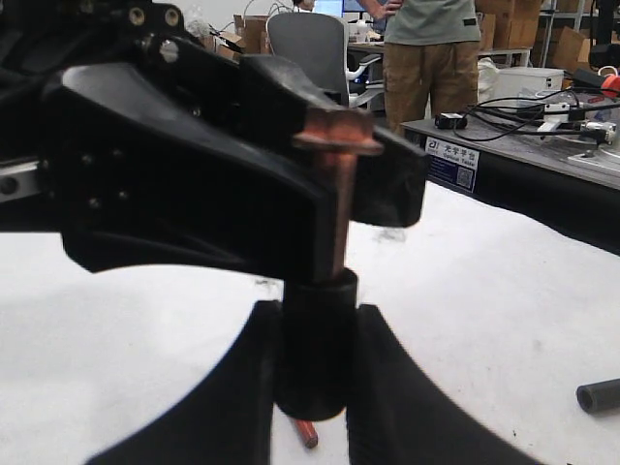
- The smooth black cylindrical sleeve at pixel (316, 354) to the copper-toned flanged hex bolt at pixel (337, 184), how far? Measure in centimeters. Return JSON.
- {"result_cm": 4.0}
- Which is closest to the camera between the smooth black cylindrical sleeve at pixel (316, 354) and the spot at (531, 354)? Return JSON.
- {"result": "smooth black cylindrical sleeve at pixel (316, 354)"}
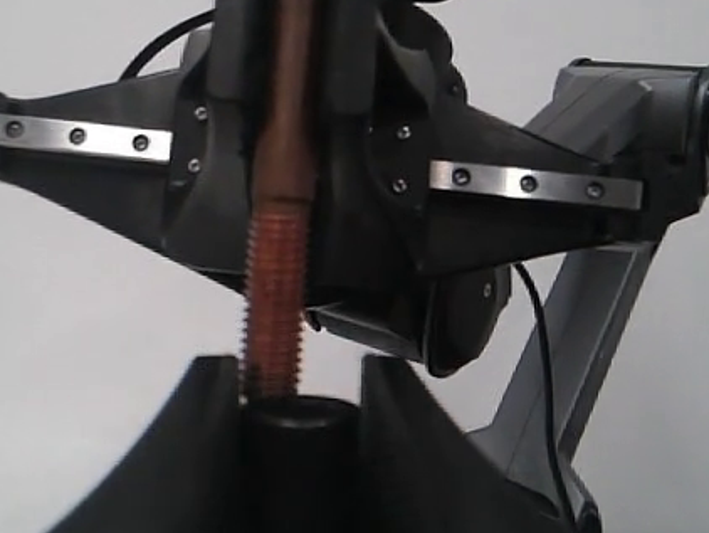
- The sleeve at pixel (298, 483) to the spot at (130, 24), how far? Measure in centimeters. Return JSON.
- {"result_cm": 71.8}
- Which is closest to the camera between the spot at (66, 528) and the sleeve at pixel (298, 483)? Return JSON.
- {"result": "spot at (66, 528)"}
